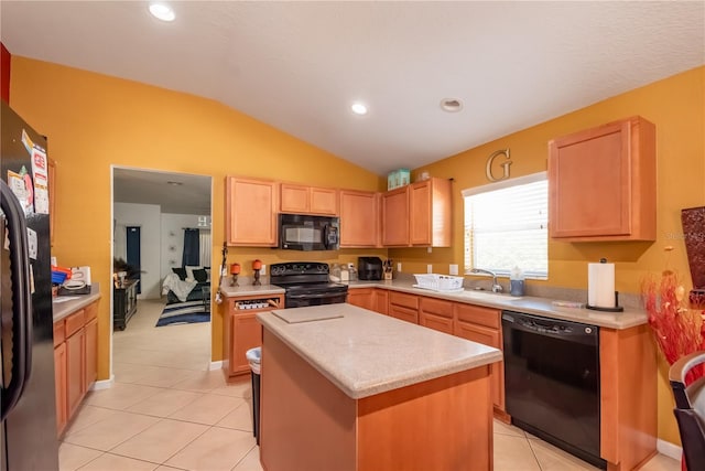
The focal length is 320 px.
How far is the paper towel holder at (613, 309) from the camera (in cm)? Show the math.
Edge pixels: (585, 308), (619, 296)
Actual span ≈ 23.8 cm
Span in pixels = √((619 - 585)² + (308 - 296)²) = 36 px
Distance = focal length × actual span / span in pixels = 320 × 23.8 / 36 = 211.6 cm
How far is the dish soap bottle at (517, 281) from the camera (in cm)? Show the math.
Edge pixels: (517, 266), (517, 296)
Actual span ≈ 27.3 cm
Span in pixels = 296 - 266 = 30 px
Distance = focal length × actual span / span in pixels = 320 × 27.3 / 30 = 291.2 cm
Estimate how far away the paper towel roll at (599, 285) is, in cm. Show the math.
Edge pixels: (601, 262), (601, 307)
Actual span ≈ 30.9 cm
Span in pixels = 307 - 262 = 45 px
Distance = focal length × actual span / span in pixels = 320 × 30.9 / 45 = 219.7 cm
